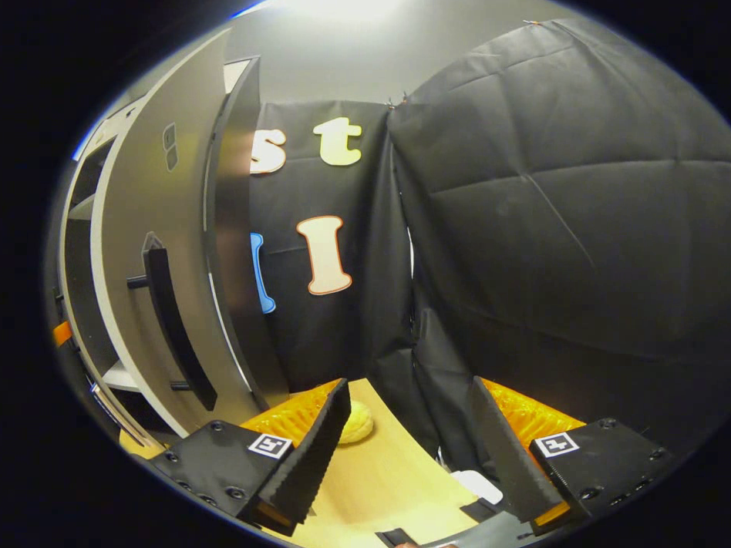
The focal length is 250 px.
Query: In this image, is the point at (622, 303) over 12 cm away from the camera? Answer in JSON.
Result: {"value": true}
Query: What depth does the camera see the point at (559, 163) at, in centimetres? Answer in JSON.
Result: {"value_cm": 29.9}
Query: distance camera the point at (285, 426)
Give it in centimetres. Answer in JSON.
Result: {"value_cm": 8.8}
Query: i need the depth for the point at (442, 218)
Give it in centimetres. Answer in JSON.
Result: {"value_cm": 68.4}
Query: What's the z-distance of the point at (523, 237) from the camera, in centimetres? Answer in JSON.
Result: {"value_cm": 42.2}
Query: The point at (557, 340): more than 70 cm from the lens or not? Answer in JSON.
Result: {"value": false}
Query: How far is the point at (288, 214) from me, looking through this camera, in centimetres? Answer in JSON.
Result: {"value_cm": 83.2}
